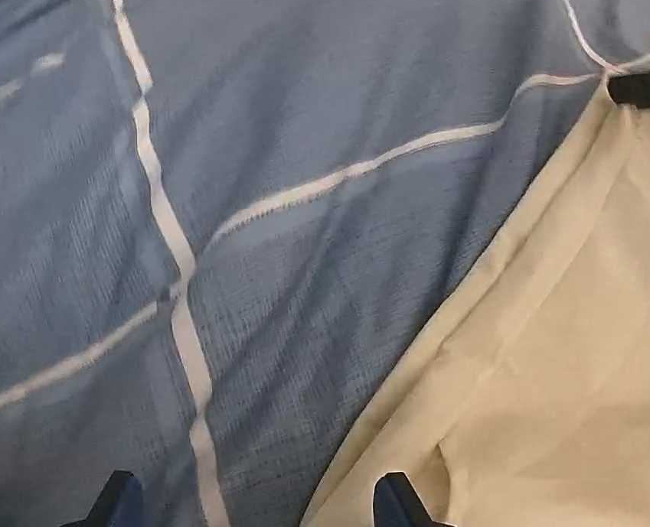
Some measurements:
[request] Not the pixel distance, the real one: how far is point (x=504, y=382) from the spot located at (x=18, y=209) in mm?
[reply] Approximately 248 mm
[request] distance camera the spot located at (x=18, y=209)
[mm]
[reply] Approximately 215 mm
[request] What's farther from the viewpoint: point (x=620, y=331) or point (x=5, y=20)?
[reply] Point (x=5, y=20)
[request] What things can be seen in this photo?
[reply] There is a blue fabric with pale stripes, a plain beige fabric, two dark gripper fingertips at the bottom, and a small black object at the right edge.
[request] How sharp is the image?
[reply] Slightly soft and grainy
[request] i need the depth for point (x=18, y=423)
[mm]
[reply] Approximately 170 mm
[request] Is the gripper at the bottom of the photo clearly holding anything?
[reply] No, the two dark fingertips are apart with nothing clearly held between them.
